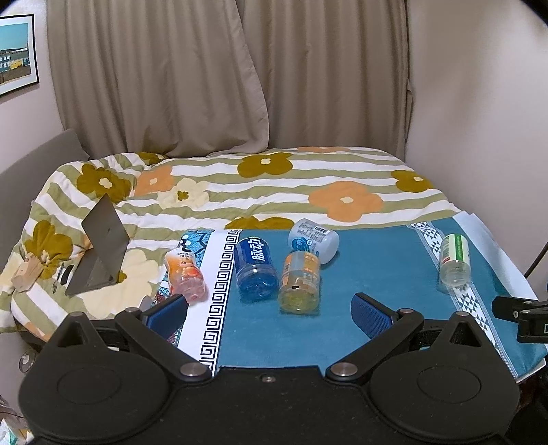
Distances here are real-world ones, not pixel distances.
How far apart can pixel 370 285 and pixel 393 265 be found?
0.07m

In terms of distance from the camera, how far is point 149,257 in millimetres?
762

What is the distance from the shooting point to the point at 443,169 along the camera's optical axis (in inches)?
41.27

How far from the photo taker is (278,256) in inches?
18.51

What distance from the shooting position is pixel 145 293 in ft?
2.13

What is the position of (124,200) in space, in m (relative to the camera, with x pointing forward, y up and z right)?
(1.083, 0.182, -0.697)

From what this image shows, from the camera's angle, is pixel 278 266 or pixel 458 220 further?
pixel 458 220

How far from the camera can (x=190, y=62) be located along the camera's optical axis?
1.09m

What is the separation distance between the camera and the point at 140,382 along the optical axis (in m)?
0.05

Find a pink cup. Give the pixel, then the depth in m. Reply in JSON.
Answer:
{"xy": [187, 276], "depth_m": 0.370}

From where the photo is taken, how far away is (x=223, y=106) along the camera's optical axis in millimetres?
1268

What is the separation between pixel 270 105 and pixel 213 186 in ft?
2.08

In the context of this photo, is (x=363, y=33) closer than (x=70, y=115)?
Yes

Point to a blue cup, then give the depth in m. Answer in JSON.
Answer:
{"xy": [255, 269], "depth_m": 0.366}

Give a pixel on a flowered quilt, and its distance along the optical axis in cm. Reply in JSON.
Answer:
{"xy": [274, 185], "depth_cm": 104.6}

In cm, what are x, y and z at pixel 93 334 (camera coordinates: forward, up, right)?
(6.9, -3.4, -6.1)

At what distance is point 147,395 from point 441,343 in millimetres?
88

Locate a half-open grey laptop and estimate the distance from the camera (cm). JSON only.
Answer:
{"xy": [99, 246], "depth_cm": 61.8}

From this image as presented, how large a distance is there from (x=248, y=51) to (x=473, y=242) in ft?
4.14

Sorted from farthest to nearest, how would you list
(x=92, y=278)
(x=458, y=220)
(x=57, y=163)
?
(x=57, y=163) → (x=92, y=278) → (x=458, y=220)

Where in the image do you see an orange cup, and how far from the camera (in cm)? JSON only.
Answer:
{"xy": [300, 282], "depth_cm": 34.4}

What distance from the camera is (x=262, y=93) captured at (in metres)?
1.17

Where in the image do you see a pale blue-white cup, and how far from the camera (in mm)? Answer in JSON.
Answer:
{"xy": [313, 240], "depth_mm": 421}
